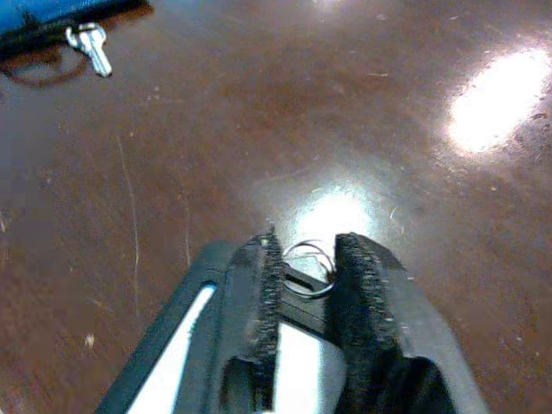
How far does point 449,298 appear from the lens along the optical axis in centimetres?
11.3

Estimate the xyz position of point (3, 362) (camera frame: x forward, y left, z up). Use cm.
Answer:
(10.2, 7.9, -4.5)

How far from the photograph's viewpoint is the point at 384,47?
20.0cm

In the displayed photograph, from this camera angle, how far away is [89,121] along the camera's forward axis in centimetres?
16.1

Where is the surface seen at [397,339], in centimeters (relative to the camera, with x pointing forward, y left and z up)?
(6.6, -2.3, -2.5)

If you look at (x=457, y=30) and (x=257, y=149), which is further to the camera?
(x=457, y=30)

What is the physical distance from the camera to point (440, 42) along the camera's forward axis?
0.670 feet

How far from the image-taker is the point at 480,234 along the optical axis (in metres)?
0.127

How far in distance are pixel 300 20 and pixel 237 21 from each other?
1.55 inches

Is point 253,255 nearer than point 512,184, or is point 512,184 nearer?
point 253,255

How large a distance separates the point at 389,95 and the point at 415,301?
0.126 m

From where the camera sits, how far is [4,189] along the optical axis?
0.137 m

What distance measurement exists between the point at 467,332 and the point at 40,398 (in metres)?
0.124

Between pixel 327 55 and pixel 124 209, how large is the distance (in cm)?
13.6

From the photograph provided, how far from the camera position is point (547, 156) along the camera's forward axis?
15.0 centimetres

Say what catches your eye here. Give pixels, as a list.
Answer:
- key ring (310, 261)

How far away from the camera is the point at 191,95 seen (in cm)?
17.1

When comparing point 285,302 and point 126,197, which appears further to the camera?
point 126,197
